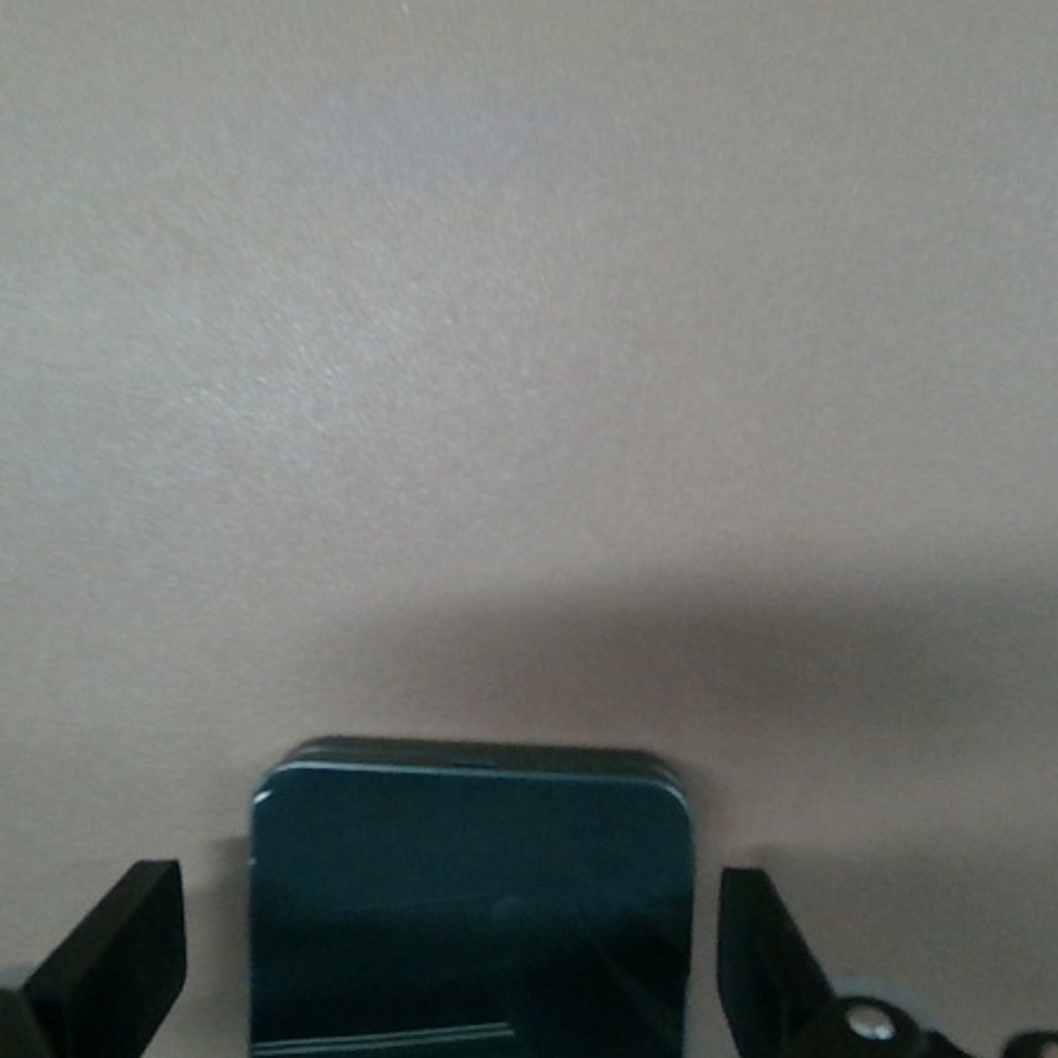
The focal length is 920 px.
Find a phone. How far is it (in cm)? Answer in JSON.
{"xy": [474, 908], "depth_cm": 14.7}
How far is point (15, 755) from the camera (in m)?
0.165
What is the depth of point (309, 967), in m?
0.150
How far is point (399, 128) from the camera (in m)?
0.157
